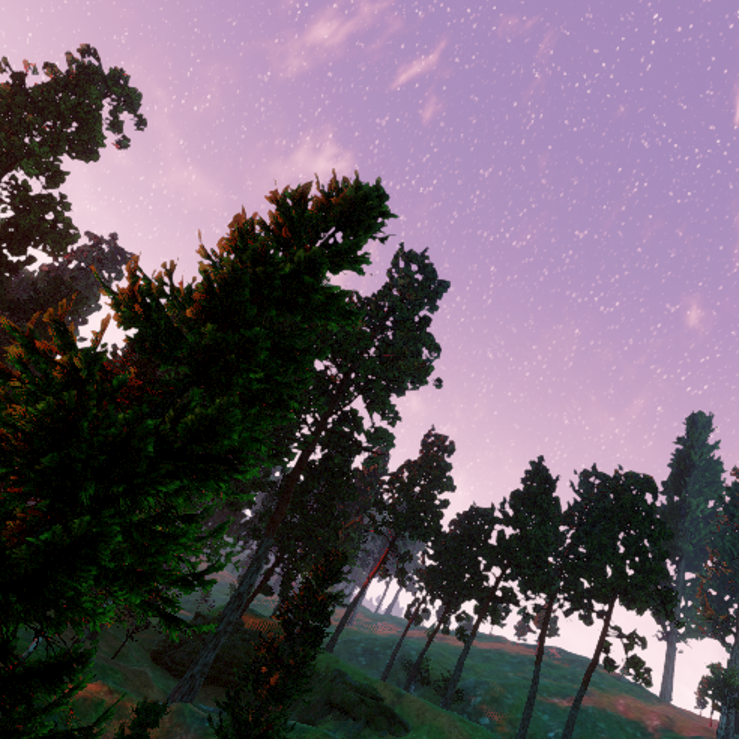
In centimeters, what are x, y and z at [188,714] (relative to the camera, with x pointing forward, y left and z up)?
(3550, 1290, -2497)

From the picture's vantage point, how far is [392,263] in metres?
60.8

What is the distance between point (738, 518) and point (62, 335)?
95948 millimetres

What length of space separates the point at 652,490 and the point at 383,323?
41.1 meters

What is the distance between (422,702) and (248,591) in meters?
20.6

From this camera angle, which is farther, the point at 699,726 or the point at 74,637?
the point at 699,726

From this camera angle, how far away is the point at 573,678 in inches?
2899

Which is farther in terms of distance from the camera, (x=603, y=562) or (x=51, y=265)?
(x=51, y=265)

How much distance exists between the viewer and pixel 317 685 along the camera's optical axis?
46781 millimetres

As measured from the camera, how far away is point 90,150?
6634 cm

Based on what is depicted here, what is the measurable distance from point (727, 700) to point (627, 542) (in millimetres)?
30134

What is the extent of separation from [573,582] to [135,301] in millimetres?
62325

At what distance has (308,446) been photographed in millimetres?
48665

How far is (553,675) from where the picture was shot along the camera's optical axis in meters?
73.4

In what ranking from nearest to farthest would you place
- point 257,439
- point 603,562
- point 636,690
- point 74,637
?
point 257,439 → point 74,637 → point 603,562 → point 636,690

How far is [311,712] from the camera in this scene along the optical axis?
144 ft

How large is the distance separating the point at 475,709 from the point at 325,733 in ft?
116

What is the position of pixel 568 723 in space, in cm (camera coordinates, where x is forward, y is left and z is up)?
(4996, -2169, -3839)

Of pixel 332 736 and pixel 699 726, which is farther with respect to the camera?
pixel 699 726

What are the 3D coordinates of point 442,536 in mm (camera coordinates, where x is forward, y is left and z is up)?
(61714, -9708, -21916)

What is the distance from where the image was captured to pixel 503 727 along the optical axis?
56.5 m

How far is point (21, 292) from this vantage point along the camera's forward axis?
76.3m

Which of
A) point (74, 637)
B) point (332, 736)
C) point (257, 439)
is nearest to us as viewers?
point (257, 439)
